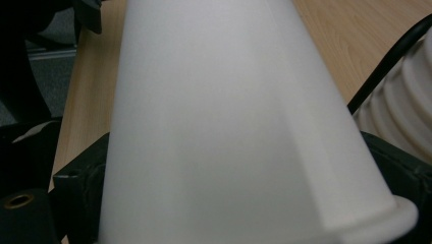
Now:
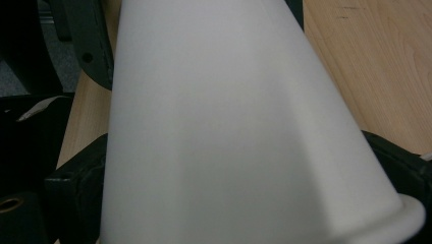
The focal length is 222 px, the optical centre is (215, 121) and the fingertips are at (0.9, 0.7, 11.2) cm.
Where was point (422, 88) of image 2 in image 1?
[356, 74]
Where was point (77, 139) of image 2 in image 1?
[69, 150]
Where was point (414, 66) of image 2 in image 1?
[349, 57]
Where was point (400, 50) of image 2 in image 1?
[338, 45]
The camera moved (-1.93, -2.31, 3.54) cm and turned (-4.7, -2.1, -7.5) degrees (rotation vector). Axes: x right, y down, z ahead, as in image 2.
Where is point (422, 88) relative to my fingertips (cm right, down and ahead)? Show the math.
Same point in image 1: (356, 74)
Lens distortion: small
With the camera's turn undone = (356, 74) rotated by (4.7, 2.1, 7.5) degrees = (377, 74)
Shift in x = 377 − 422 = -45 px
Pixels from centre = 377 − 215 = 162 px
Depth = (focal length × move right − pixels from centre × move ahead) / shift = (222 × (-1.93) − 162 × 3.54) / (-45) = (-428.46 − 573.48) / (-45) = -1001.94 / (-45) = 22.3 cm
Right of the camera = (x − centre x) × depth / focal length = (422 − 215) × 22.3 / 222 = 20.8 cm
Down from the camera = (y − centre y) × depth / focal length = (88 − 121) × 22.3 / 222 = -3.3 cm
From the fingertips = (right, down, depth) − fingertips = (20.8, -3.3, 22.3) − (0.9, 0.7, 11.2) = (19.9, -4.0, 11.1) cm
Between the fingers? no
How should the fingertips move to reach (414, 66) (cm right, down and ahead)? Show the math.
Same point in image 1: (349, 57)
Lens distortion: small
With the camera's turn undone = (349, 57) rotated by (4.7, 2.1, 7.5) degrees = (373, 55)
Shift in x = 373 − 414 = -41 px
Pixels from centre = 373 − 215 = 158 px
Depth = (focal length × move right − pixels from centre × move ahead) / shift = (222 × (-1.93) − 158 × 3.54) / (-41) = (-428.46 − 559.32) / (-41) = -987.78 / (-41) = 24.1 cm
Right of the camera ≈ 21.8 cm
Down from the camera ≈ -6.1 cm
From the fingertips = (right, down, depth) − fingertips = (21.8, -6.1, 24.1) − (0.9, 0.7, 11.2) = (20.9, -6.8, 12.9) cm
Between the fingers? no
